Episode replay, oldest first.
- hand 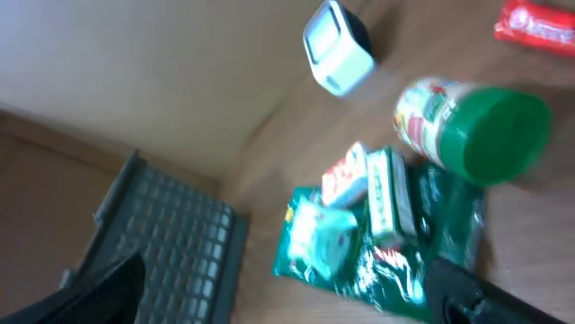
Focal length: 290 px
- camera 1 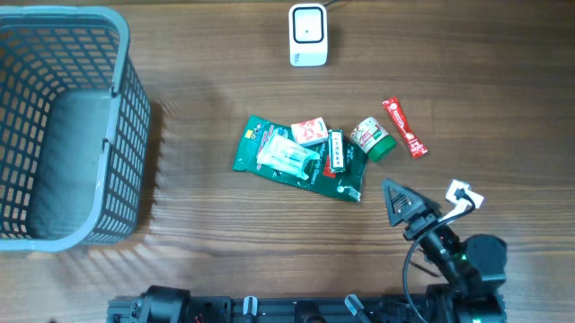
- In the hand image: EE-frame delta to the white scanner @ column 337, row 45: 77 mm to the right, 47 mm up and 407 mm forward.
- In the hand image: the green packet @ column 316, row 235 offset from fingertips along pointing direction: 194 mm.
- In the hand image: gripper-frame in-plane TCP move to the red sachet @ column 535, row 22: 197 mm to the right and 75 mm up.
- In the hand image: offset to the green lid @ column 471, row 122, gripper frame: 119 mm to the right, 17 mm up and 108 mm forward.
